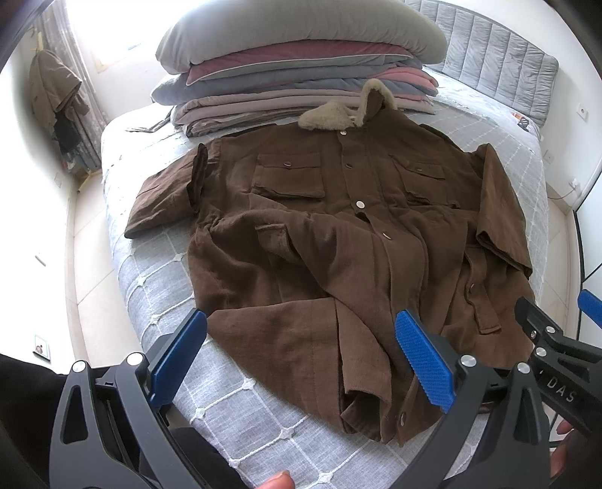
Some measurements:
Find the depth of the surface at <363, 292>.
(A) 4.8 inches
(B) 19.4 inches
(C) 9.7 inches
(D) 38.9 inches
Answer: (C)
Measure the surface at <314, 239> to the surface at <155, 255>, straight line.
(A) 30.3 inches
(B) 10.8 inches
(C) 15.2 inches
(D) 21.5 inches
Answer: (B)
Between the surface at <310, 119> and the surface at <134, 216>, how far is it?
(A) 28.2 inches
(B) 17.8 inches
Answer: (B)
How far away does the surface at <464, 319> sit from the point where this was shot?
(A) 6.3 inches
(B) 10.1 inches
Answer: (B)
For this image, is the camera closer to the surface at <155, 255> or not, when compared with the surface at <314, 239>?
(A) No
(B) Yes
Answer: (A)
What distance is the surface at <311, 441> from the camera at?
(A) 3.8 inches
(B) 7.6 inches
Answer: (B)
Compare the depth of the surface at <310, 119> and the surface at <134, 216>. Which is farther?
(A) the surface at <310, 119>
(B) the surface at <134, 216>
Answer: (A)
